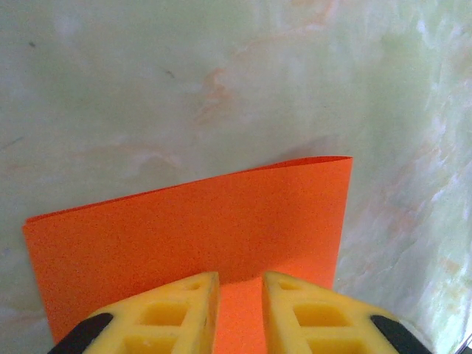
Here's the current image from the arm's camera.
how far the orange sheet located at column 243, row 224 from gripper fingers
0.015 m
